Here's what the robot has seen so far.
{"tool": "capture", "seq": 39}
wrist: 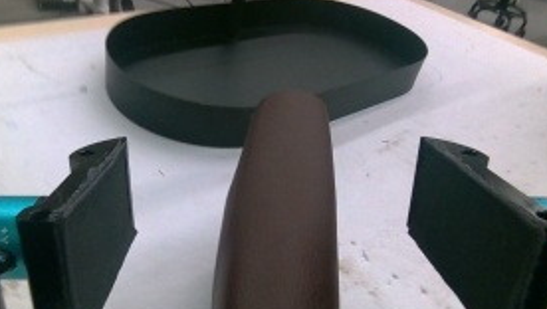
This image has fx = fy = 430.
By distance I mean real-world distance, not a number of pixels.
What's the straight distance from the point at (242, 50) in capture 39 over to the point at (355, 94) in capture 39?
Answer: It comes to 119 millimeters.
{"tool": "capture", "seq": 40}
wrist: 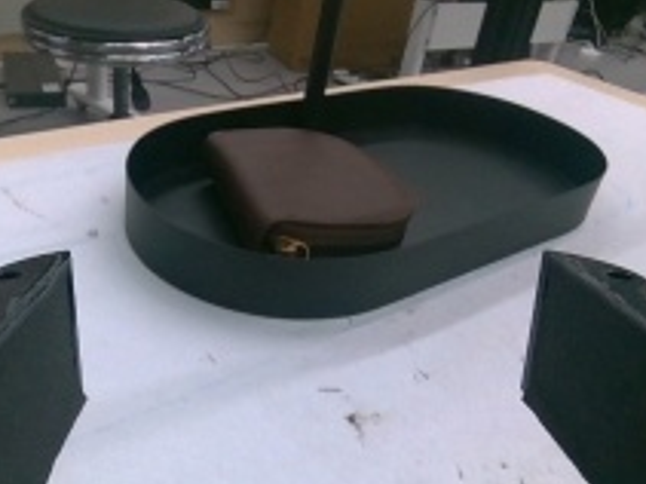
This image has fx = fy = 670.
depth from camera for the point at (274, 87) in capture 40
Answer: I'd estimate 2530 millimeters.
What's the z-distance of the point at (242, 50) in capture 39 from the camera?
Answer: It's roughly 385 millimeters from the lens.
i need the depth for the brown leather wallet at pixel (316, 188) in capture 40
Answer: I'd say 311 millimeters.
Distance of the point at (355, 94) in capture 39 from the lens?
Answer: Estimated at 320 millimeters.
